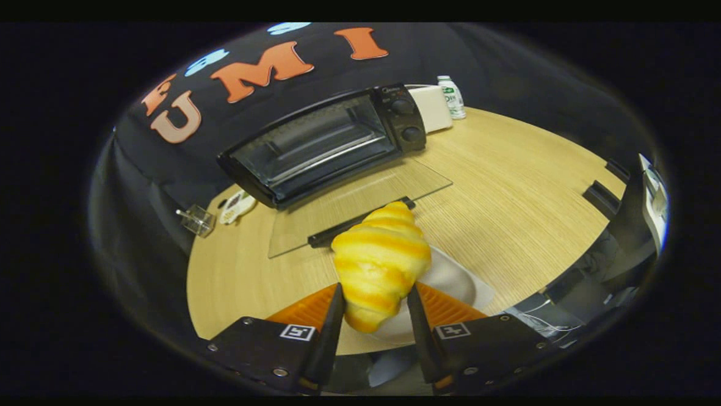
Q1. For this image, is the camera closer to the spot at x=509, y=277 or not, when compared with the spot at x=306, y=320? Return JSON.
A1. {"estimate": false}

Q2. Depth of the spot at x=292, y=119 from the viewer in inches? Return JSON.
A2. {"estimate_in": 11.5}

Q3. I want to know how far the spot at x=480, y=127 is from the camera. In inches, please. Return JSON.
A3. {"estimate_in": 15.9}

Q4. Distance, the spot at x=480, y=127 to the spot at x=306, y=320 in inches? Return JSON.
A4. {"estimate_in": 21.4}

